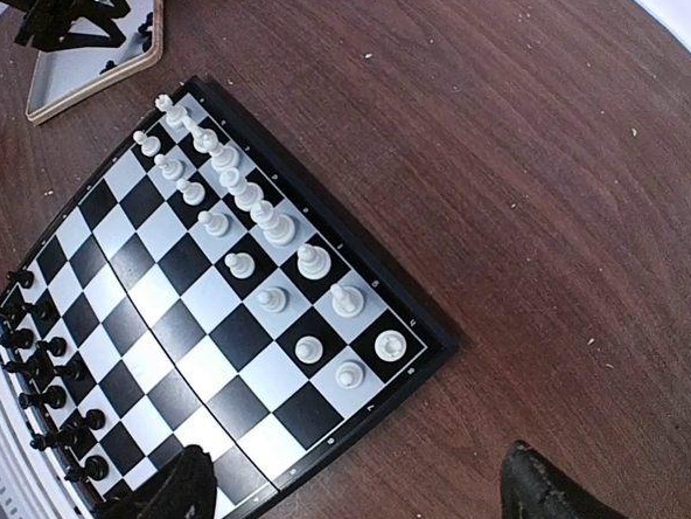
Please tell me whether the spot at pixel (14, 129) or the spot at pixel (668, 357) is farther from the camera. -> spot at pixel (14, 129)
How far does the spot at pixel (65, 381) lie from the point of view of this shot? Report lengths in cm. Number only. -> 24.1
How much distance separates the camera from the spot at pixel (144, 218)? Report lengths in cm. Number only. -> 25.9
